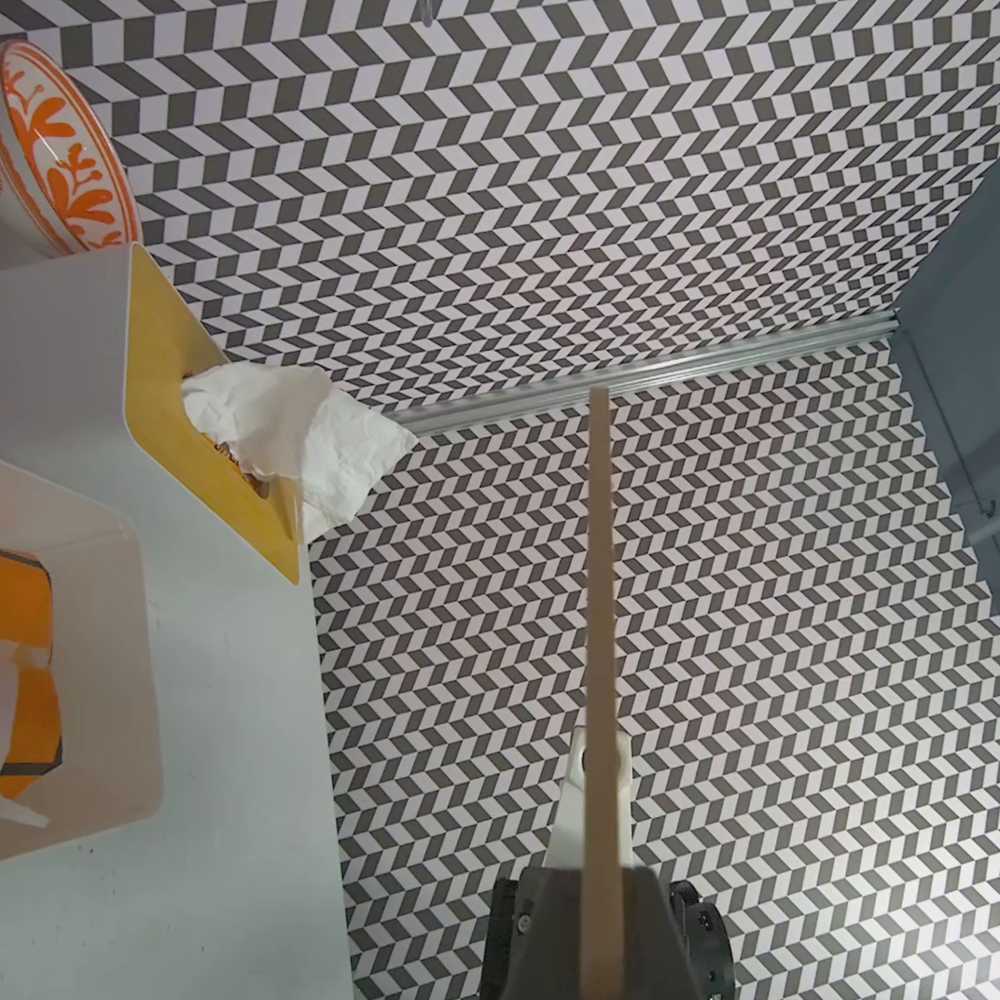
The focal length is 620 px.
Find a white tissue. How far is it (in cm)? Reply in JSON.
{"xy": [296, 428], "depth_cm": 41.5}
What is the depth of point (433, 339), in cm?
79.6
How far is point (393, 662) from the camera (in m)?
0.857
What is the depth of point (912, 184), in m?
0.788
